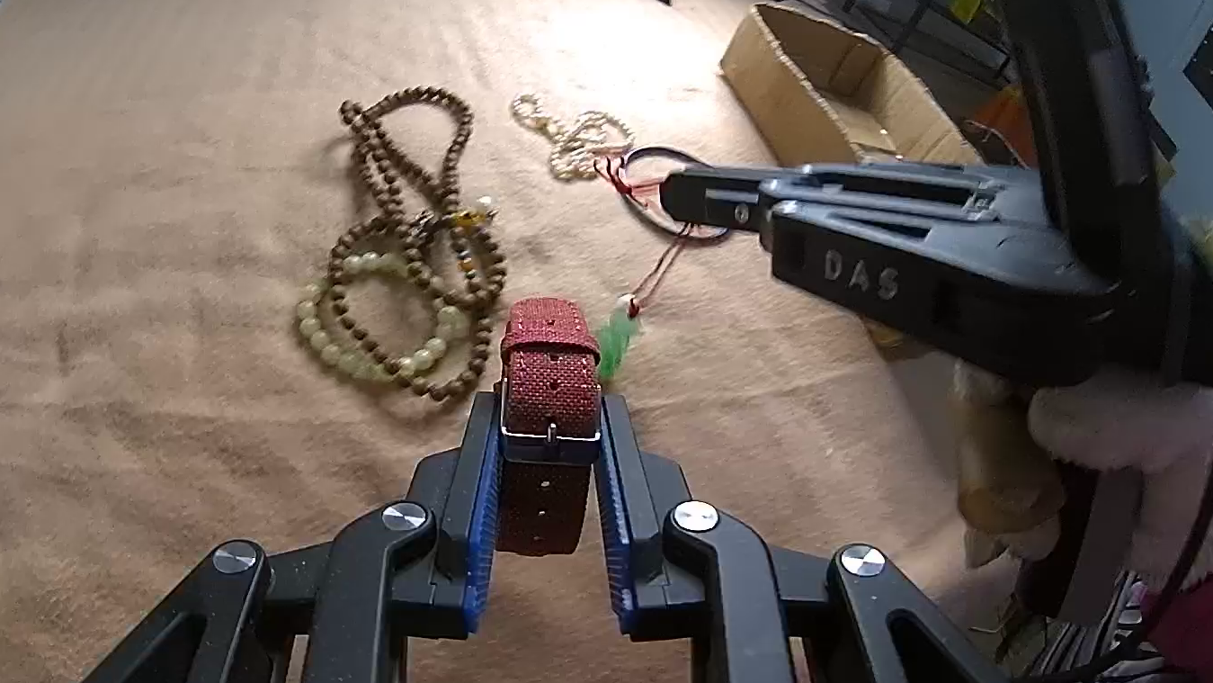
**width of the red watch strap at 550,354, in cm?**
1.8

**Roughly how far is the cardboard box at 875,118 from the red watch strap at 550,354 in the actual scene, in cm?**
44.6

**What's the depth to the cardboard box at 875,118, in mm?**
416

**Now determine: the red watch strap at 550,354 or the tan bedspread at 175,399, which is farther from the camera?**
tan bedspread

